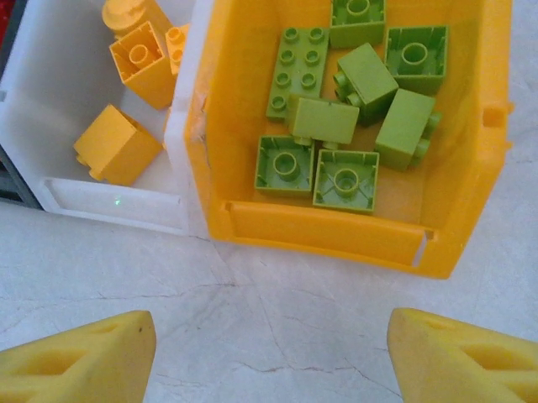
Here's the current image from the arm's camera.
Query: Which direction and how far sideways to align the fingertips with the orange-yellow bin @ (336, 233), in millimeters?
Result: From here, 32 mm to the right.
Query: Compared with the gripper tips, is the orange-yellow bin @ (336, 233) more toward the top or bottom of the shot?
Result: The orange-yellow bin @ (336, 233) is closer to the top edge than the gripper tips.
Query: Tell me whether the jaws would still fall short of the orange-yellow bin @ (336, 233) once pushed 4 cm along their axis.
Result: yep
